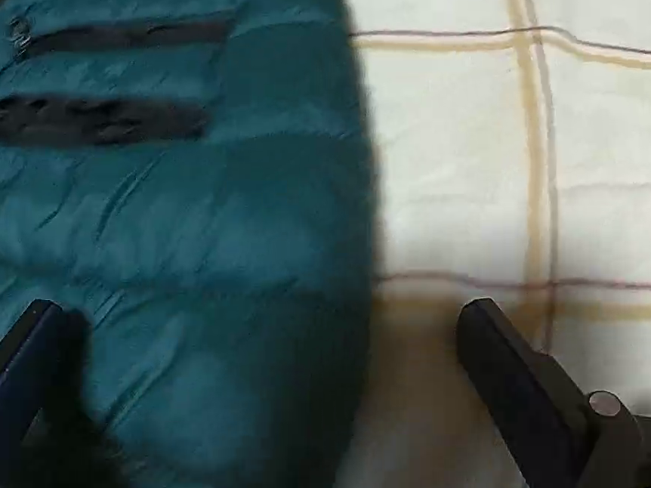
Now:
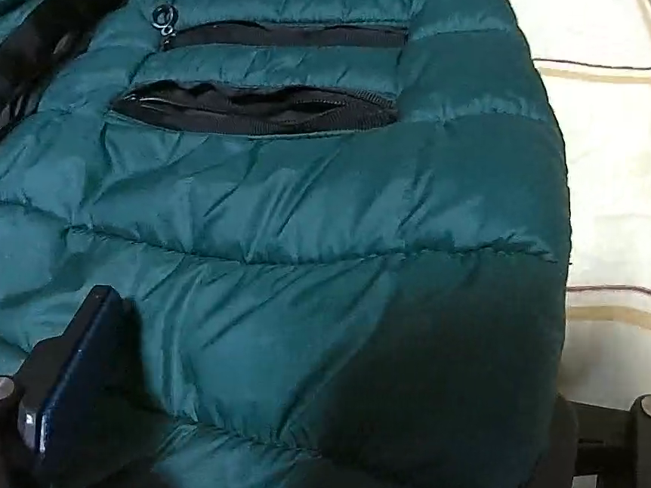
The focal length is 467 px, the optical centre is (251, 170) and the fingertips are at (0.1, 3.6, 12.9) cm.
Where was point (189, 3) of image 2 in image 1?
[41, 11]
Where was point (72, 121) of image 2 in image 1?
out of view
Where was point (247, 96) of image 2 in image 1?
[76, 109]
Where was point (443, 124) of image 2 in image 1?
[240, 134]
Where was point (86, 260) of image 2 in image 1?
out of view
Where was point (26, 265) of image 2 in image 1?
out of view
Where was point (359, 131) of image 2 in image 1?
[168, 143]
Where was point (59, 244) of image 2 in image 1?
out of view
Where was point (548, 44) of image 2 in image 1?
[387, 15]
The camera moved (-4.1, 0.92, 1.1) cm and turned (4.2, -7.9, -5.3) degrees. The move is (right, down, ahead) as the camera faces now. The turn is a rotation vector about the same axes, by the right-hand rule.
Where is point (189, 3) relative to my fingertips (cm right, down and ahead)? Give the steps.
Same point in image 1: (41, 11)
Lens distortion: too large to triangulate
Estimated depth ~ 22.6 cm
Right of the camera ~ -3.2 cm
Down from the camera ~ -8.6 cm
Offset = (right, down, depth) - fingertips = (-3.2, -8.6, 22.6) - (0.1, 3.6, 12.9) = (-3.3, -12.2, 9.7) cm
If I closed now, would that point be between the fingertips? no
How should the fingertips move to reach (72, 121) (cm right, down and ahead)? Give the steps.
Same point in image 1: out of view, so can't triangulate
Estimated depth ~ 17.8 cm
Right of the camera ~ -7.3 cm
Down from the camera ~ -2.0 cm
Offset = (right, down, depth) - fingertips = (-7.3, -2.0, 17.8) - (0.1, 3.6, 12.9) = (-7.4, -5.6, 4.9) cm
If I closed now, would that point be between the fingertips? no
